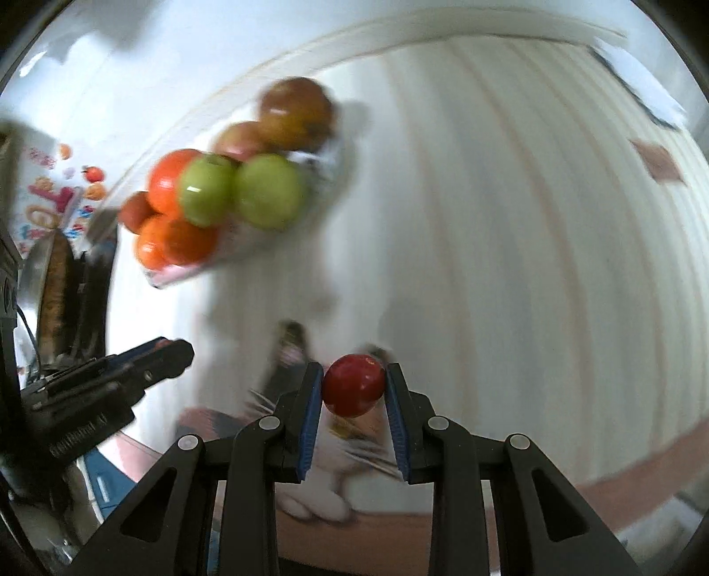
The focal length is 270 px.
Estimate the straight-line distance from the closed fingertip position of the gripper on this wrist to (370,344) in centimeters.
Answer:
5.5

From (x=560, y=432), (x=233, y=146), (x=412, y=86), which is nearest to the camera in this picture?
(x=560, y=432)

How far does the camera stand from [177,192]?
17.7 centimetres

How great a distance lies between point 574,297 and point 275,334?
0.222 meters

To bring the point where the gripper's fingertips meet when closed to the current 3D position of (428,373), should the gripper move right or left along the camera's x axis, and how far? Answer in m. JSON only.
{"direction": "right", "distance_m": 0.047}

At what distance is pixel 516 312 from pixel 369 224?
0.121 m

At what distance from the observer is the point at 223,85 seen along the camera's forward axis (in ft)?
0.881

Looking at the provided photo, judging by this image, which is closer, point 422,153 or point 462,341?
point 462,341

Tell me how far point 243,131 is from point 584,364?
312 mm

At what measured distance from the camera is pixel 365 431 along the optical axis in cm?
17.2

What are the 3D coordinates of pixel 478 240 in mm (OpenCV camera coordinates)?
(85, -41, 169)

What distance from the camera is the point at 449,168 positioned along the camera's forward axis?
0.185 meters

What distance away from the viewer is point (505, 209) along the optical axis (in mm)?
165

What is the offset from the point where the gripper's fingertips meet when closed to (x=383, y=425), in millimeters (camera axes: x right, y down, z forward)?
(20, 47, 39)

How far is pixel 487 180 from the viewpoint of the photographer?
173mm

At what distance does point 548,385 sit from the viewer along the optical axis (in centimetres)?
13.5

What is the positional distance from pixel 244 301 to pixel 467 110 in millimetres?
265

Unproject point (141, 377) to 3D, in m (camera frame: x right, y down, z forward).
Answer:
(-0.136, 0.050, 0.133)

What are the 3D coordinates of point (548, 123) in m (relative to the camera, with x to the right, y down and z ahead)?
(0.175, -0.158, 0.158)

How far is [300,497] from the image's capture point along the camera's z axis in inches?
6.94

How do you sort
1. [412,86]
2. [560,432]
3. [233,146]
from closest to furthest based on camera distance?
[560,432], [233,146], [412,86]

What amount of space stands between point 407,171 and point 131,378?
0.248 meters

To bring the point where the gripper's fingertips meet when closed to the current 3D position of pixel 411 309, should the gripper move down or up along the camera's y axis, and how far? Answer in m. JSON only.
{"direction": "up", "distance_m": 0.030}

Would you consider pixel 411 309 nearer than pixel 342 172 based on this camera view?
Yes

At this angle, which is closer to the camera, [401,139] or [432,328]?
[432,328]

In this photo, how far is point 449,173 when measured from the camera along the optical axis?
18.4 cm
